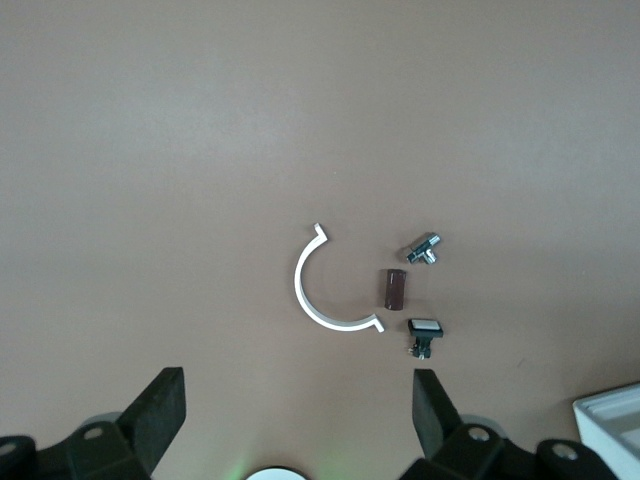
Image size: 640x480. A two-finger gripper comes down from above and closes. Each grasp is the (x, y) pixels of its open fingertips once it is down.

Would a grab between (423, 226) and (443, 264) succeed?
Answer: Yes

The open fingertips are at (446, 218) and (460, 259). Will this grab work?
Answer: No

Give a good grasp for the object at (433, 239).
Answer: [[414, 237], [435, 265]]

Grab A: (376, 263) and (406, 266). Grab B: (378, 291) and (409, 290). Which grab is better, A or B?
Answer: B

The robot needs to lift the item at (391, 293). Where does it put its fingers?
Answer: [[379, 287], [408, 288]]

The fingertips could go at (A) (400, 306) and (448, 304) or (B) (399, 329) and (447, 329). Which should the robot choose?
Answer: B

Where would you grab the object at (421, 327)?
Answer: [[400, 343], [449, 323]]

